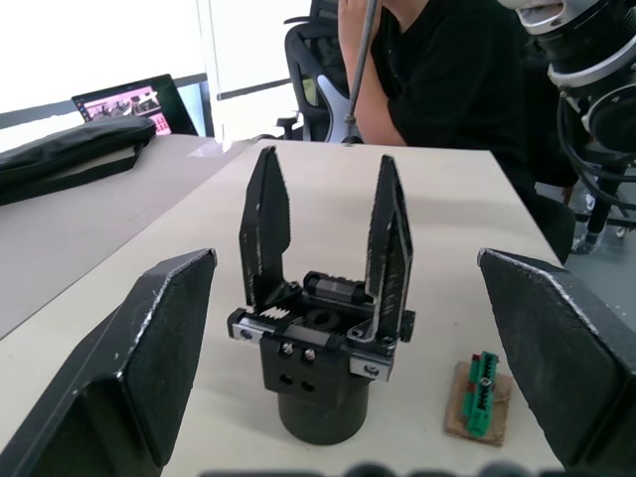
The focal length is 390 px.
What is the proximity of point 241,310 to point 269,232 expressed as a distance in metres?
0.045

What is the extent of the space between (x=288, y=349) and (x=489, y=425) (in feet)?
0.369

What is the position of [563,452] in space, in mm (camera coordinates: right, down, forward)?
(43, 38, 68)

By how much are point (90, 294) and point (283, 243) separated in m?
0.211

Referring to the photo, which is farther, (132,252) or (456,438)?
(132,252)

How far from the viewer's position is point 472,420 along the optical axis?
189mm

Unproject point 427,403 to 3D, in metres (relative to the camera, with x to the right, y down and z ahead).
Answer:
(0.060, 0.091, 0.213)

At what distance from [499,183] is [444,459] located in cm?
40.6

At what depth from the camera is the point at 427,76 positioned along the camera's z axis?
0.786m

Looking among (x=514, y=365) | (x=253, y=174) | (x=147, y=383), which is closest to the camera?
(x=147, y=383)

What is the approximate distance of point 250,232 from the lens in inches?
6.29

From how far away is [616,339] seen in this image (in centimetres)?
6.1

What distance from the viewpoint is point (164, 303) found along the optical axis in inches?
2.77

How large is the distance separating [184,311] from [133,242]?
341 mm

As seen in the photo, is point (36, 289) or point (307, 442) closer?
point (307, 442)

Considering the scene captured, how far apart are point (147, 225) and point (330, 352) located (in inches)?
12.75

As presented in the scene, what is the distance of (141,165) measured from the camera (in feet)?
1.971

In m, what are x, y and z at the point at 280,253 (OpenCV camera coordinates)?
(-0.017, 0.008, 0.183)

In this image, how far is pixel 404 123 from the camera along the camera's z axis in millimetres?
803

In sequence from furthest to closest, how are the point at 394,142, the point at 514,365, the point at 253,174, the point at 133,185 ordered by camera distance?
the point at 394,142 → the point at 133,185 → the point at 253,174 → the point at 514,365

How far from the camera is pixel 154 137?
72.1 cm

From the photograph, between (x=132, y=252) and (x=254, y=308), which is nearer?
(x=254, y=308)

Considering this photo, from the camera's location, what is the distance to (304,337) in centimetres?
16.5
